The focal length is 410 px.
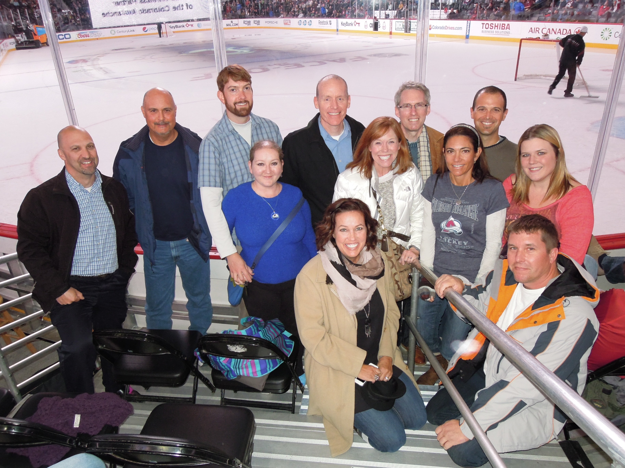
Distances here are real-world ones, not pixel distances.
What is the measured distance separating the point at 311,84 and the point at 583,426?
900cm

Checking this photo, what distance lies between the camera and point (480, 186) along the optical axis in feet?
6.08

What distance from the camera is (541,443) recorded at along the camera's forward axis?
5.00ft

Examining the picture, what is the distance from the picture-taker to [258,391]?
6.15 ft

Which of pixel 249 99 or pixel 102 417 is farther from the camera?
pixel 249 99

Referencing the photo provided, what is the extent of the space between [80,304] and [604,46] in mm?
9020

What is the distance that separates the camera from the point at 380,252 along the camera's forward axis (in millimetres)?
1925

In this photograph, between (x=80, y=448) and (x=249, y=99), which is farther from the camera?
(x=249, y=99)

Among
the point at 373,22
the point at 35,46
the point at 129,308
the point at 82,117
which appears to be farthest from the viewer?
the point at 82,117

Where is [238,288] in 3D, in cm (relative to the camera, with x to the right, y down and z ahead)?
(-42, 31, 232)

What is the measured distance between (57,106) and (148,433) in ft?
30.8

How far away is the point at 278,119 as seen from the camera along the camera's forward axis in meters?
7.13

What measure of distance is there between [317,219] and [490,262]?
37.3 inches

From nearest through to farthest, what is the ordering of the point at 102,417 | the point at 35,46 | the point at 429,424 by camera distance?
the point at 102,417, the point at 429,424, the point at 35,46

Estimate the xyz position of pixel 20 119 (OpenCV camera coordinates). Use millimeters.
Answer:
(-5888, -2314, 8201)

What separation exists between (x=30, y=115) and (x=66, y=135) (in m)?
7.96

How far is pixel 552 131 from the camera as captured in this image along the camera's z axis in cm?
181

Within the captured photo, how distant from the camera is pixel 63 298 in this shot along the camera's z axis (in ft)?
6.77

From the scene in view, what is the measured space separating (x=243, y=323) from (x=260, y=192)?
0.68 m

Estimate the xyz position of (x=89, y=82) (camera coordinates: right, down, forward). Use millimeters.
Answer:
(-5588, -3808, 10176)

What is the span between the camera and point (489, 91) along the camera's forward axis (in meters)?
2.24

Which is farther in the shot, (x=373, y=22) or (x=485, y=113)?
(x=373, y=22)

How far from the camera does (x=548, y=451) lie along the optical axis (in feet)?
5.77
